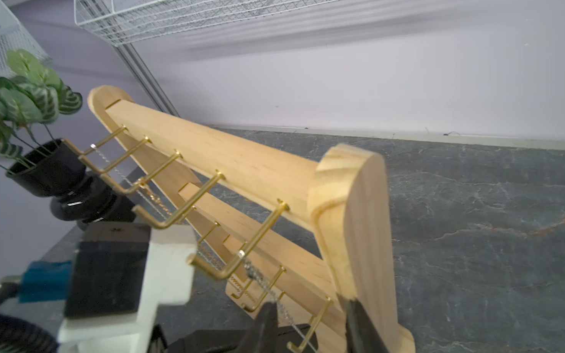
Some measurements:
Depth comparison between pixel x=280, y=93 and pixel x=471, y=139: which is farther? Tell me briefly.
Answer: Looks like pixel x=280, y=93.
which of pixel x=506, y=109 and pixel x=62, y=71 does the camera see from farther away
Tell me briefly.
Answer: Pixel x=62, y=71 is deeper.
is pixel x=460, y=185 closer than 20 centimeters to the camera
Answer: no
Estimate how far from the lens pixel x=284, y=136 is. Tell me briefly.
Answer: Close to 59.4 centimeters.
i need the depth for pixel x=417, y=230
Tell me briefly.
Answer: The depth is 34.2 centimeters.
